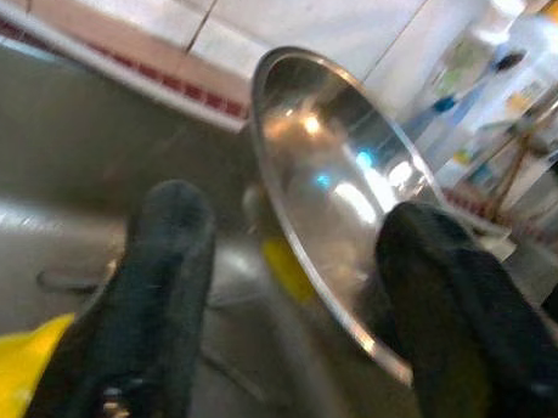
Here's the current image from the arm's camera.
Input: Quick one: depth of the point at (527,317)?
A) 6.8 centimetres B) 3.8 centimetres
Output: A)
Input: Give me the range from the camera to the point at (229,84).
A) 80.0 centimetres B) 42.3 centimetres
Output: B)
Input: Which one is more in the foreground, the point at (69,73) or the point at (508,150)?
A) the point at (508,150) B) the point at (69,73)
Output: B)
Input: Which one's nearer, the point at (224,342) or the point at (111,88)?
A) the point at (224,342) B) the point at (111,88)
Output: B)
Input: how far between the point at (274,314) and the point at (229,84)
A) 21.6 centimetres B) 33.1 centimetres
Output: A)
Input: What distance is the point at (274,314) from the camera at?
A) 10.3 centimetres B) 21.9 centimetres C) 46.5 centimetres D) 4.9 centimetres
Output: C)
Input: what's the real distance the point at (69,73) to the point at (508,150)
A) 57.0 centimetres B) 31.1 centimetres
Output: A)
